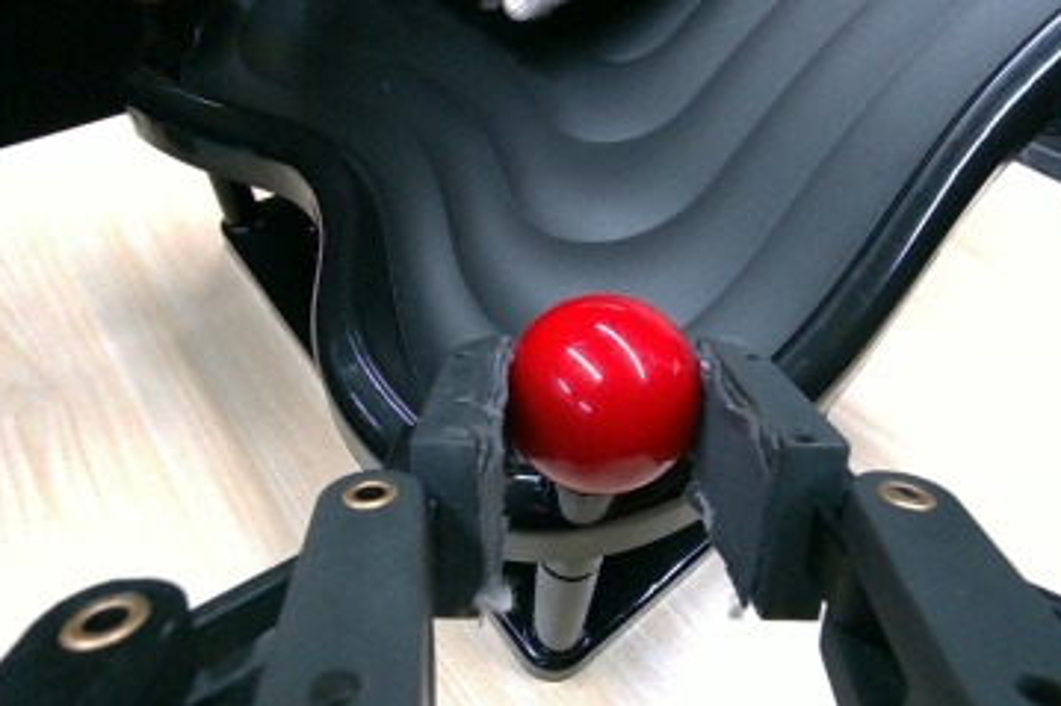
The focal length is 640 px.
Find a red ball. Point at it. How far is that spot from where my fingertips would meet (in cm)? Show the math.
Where the fingertips would meet: pixel (596, 391), depth: about 11.2 cm
Red ball: pixel (604, 388), depth: about 8.9 cm
Ahead = object depth - fingertip depth = 8.9 - 11.2 = -2.3 cm
Right of the fingertips: about -0.1 cm
Down from the fingertips: about -0.2 cm
Distance = sqrt(ahead^2 + right^2 + down^2) = sqrt((-2.3)^2 + (-0.1)^2 + (-0.2)^2) = 2.3 cm
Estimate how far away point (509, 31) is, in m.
0.207
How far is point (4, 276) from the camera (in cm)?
30.5
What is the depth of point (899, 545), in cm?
6.1
